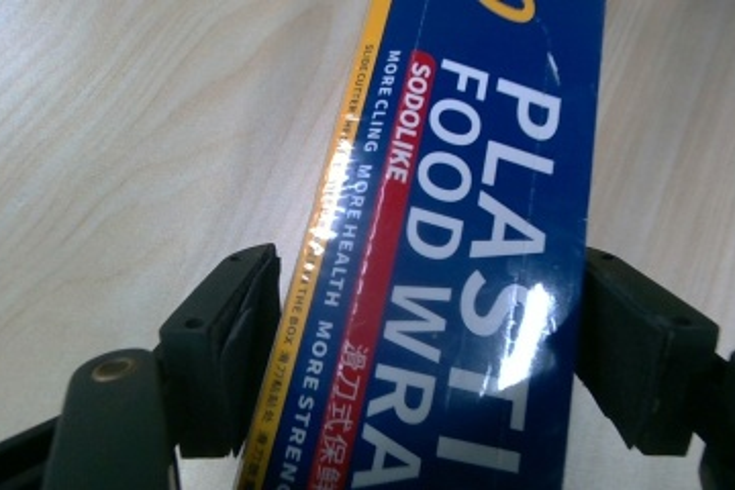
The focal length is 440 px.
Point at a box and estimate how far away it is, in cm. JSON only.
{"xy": [417, 384], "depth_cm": 6.5}
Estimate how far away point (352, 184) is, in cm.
7.1
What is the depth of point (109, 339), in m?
0.12
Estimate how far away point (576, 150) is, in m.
0.08
